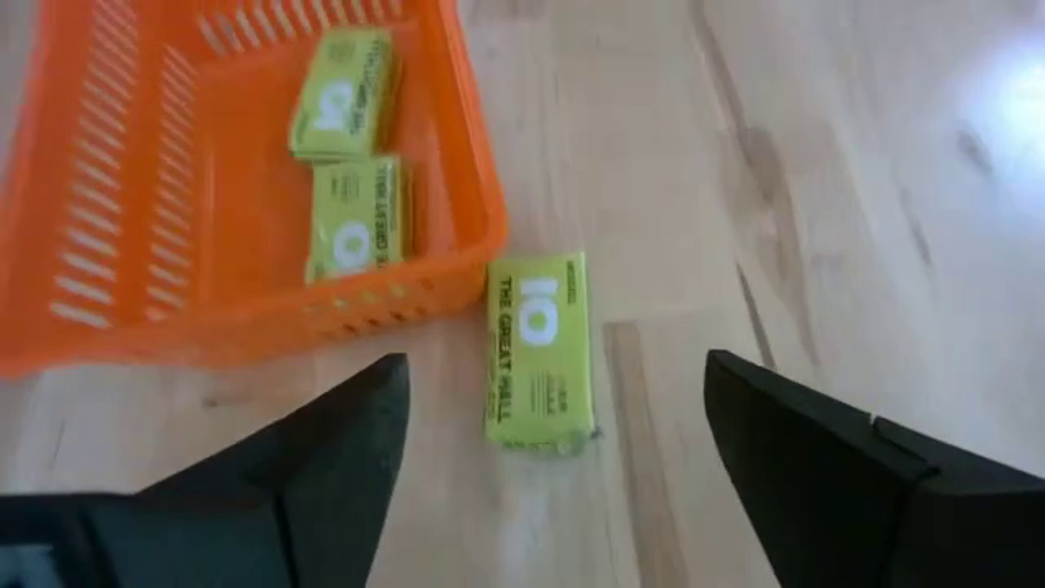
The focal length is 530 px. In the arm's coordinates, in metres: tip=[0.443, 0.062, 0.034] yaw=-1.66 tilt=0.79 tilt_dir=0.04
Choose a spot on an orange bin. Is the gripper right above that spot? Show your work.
Orange bin: at (157, 195)
Where the gripper would land: (576, 412)
Error right in the picture ≈ -0.130 m
Error up in the picture ≈ 0.069 m
Picture right, in the arm's axes = (cos(yaw), sin(yaw)) = (cos(-1.66), sin(-1.66)) = (-0.089, -0.996)
Picture up, in the arm's axes = (-sin(yaw), cos(yaw)) = (0.996, -0.089)
Move = error right * picture right + error up * picture up = -0.130 * (-0.089, -0.996) + 0.069 * (0.996, -0.089) = (0.080, 0.123) m
Goal = tip + move = (0.443, 0.062) + (0.080, 0.123) = (0.523, 0.185) m
Length of the move = sqrt(0.080^2 + 0.123^2) = 0.147 m
Lined up (within 0.02 m)? 0.147 >= 0.02, so no
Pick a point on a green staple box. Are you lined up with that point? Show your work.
Green staple box: at (539, 397)
Where the gripper would land: (576, 412)
Error right in the picture ≈ -0.009 m
Error up in the picture ≈ 0.004 m
Picture right, in the arm's axes = (cos(yaw), sin(yaw)) = (cos(-1.66), sin(-1.66)) = (-0.089, -0.996)
Picture up, in the arm's axes = (-sin(yaw), cos(yaw)) = (0.996, -0.089)
Move = error right * picture right + error up * picture up = -0.009 * (-0.089, -0.996) + 0.004 * (0.996, -0.089) = (0.005, 0.009) m
Goal = tip + move = (0.443, 0.062) + (0.005, 0.009) = (0.448, 0.071) m
Length of the move = sqrt(0.005^2 + 0.009^2) = 0.010 m
Lined up (within 0.02 m)? 0.010 < 0.02, so yes
